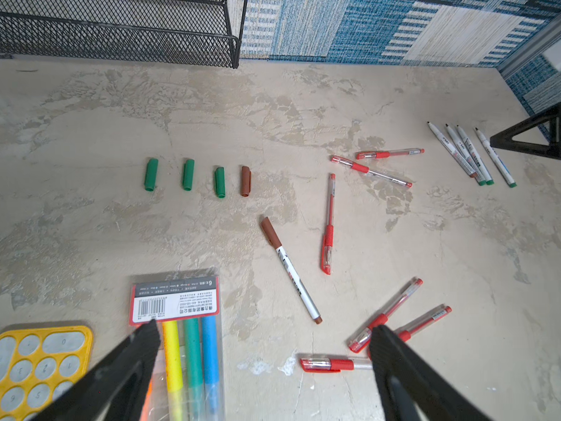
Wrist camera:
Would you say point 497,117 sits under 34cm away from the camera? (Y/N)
N

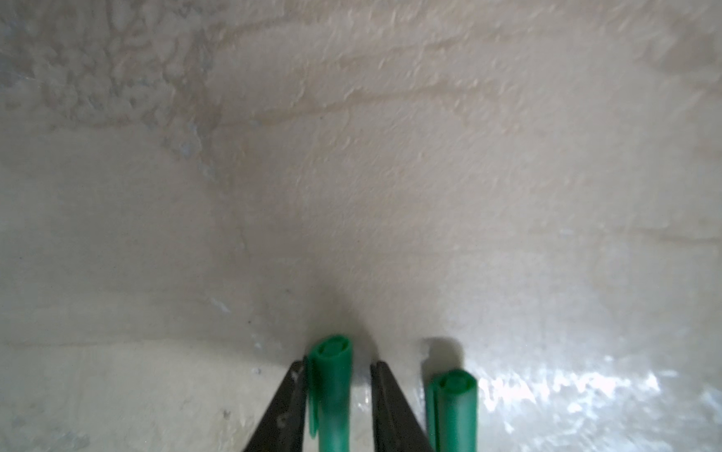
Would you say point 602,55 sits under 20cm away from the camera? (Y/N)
Y

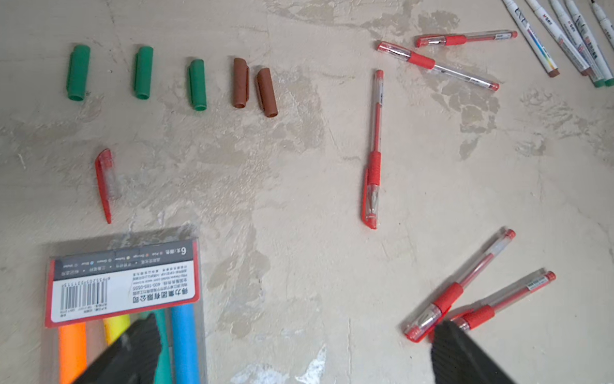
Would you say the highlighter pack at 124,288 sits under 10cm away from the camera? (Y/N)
N

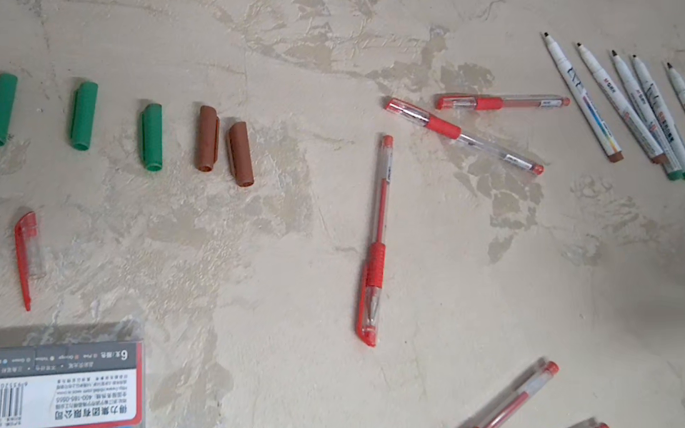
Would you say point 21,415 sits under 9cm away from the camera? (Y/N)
N

